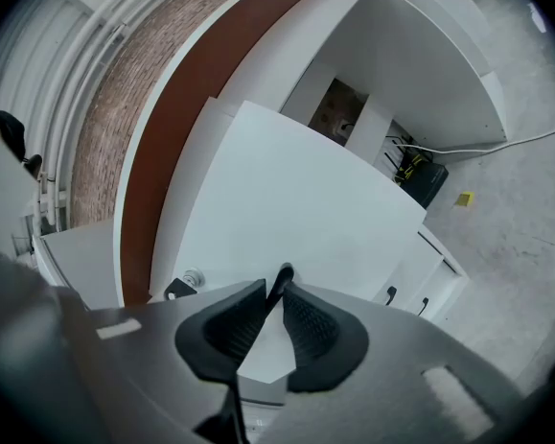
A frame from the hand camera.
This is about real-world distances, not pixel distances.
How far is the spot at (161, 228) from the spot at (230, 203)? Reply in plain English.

Measured point to point, the spot at (161, 228) and the spot at (230, 203) are 6 inches apart.

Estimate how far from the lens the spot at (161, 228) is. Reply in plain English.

The spot at (161, 228) sits 7 inches from the camera.

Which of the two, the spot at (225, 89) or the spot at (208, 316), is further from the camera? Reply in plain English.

Of the spot at (225, 89) and the spot at (208, 316), the one with the larger depth is the spot at (225, 89).

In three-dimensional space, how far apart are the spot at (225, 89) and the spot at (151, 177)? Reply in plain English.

The Euclidean distance from the spot at (225, 89) to the spot at (151, 177) measures 6 inches.

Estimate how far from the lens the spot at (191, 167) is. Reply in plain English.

In camera coordinates, the spot at (191, 167) has a depth of 6 inches.

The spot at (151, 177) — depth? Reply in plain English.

The camera's distance to the spot at (151, 177) comes out to 5 inches.

